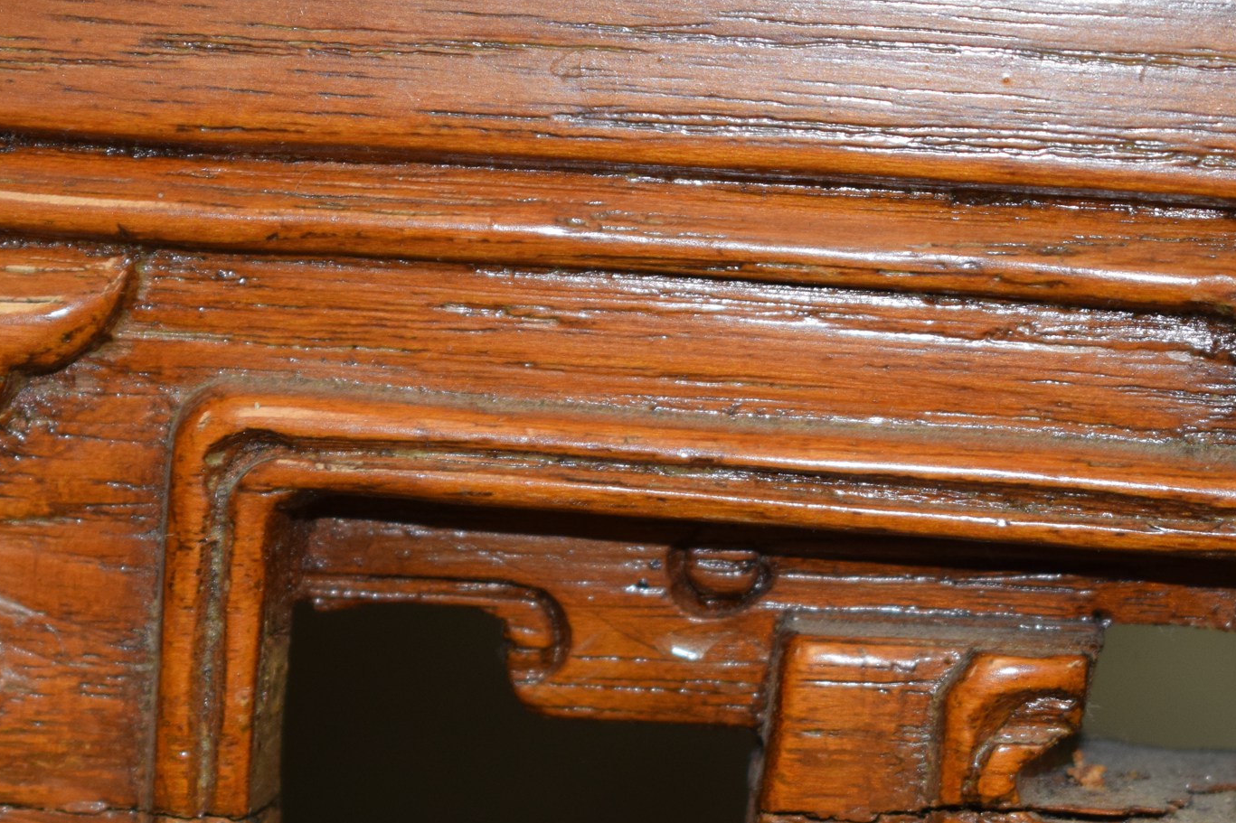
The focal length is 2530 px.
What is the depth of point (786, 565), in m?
0.21
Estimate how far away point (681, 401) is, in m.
0.21
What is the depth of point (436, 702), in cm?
31.0
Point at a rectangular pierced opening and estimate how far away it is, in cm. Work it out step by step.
Position in the image: (461, 785)
Opposite edges: (281, 790), (749, 771)
Span in pixels = √((749 − 281)² + (790 − 771)²) = 468 px
Actual span ≈ 5.7 cm
Distance from the camera = focal length × actual span / span in pixels = 2530 × 5.7 / 468 = 30.8 cm
